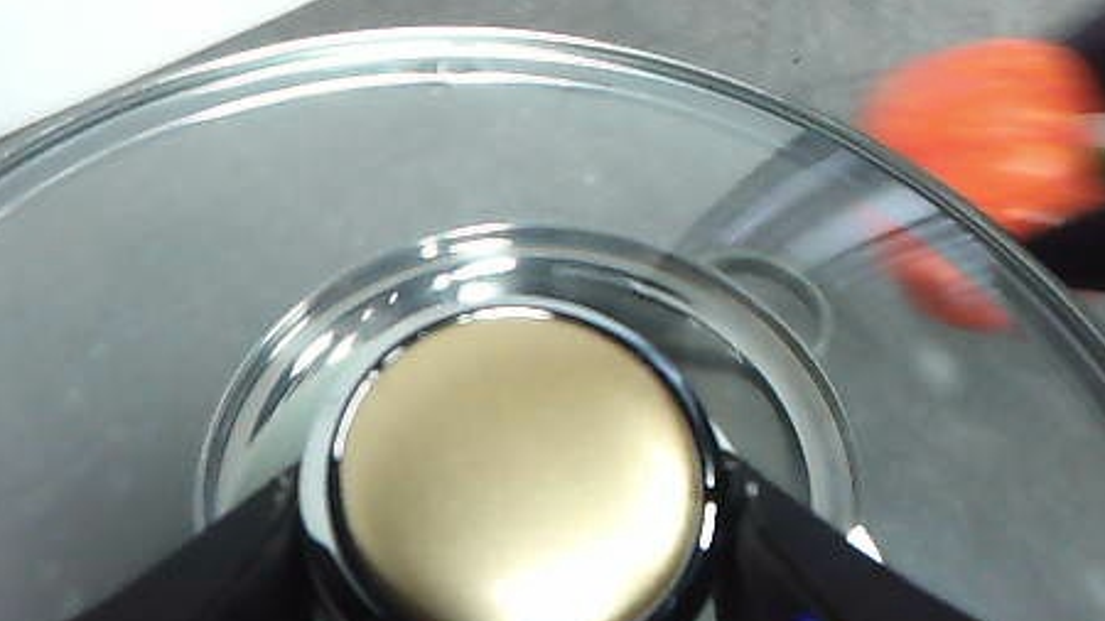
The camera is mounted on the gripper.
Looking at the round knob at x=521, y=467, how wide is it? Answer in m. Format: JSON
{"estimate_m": 0.037}

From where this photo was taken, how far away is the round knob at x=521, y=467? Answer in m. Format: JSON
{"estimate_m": 0.107}

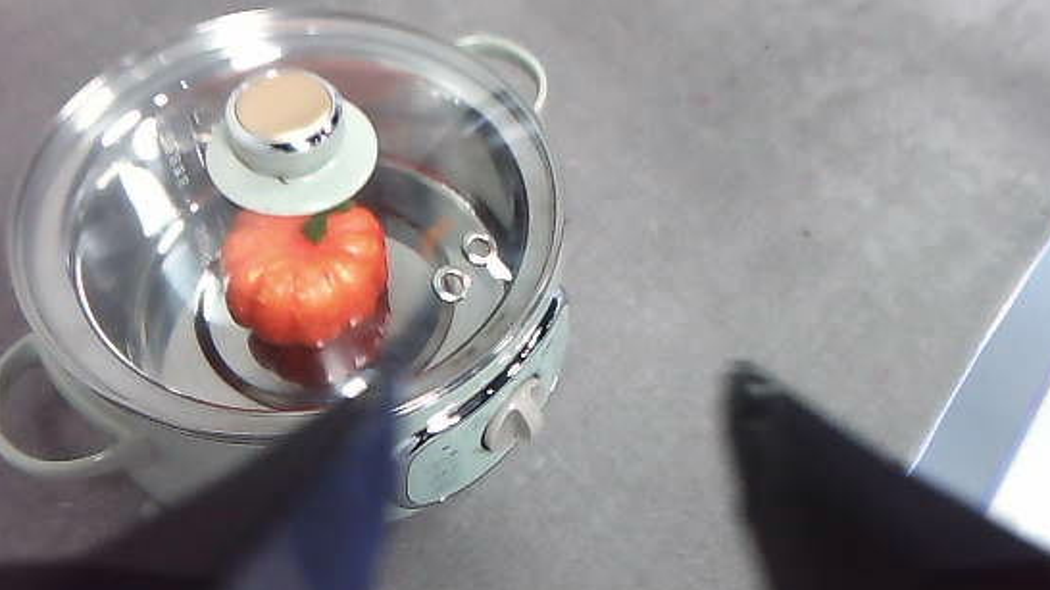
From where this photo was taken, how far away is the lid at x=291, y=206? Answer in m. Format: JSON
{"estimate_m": 0.369}

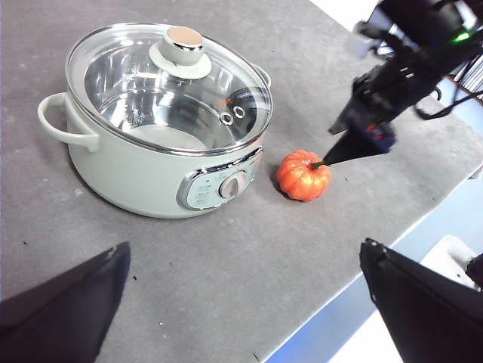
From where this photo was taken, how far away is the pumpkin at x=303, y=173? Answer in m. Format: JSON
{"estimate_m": 0.508}

